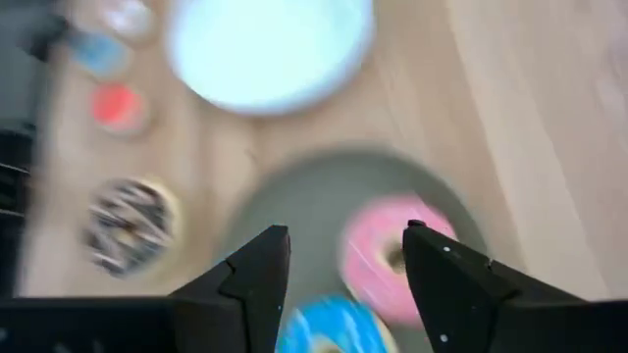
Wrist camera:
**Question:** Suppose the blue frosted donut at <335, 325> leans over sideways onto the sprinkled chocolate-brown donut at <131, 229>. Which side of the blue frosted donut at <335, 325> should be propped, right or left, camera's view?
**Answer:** left

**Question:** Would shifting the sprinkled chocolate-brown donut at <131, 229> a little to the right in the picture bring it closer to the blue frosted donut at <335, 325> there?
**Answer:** yes

